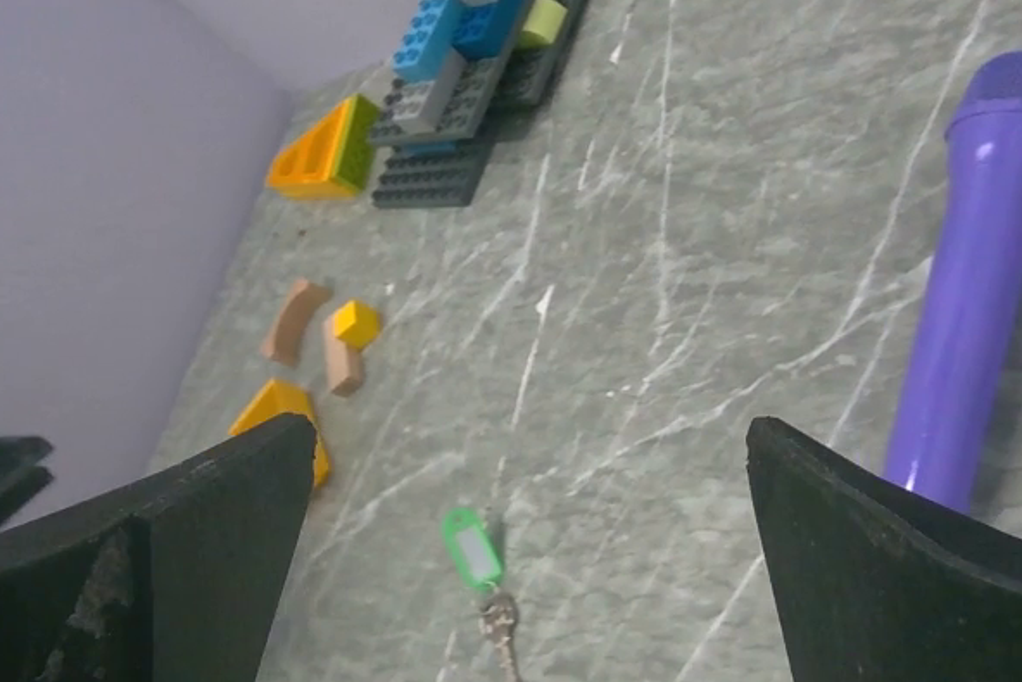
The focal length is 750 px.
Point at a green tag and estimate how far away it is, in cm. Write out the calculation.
Location: (463, 529)
Endpoints: (454, 509), (488, 587)
Apparent size = √((488 - 454)² + (587 - 509)²) = 85 px
Physical size ≈ 4.7 cm
Depth = focal length × physical size / apparent size = 750 × 4.7 / 85 = 41.5 cm
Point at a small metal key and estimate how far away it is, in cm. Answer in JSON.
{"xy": [498, 610], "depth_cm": 41.6}
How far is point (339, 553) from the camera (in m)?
0.524
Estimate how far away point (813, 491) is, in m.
0.109
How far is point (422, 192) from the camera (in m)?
0.617
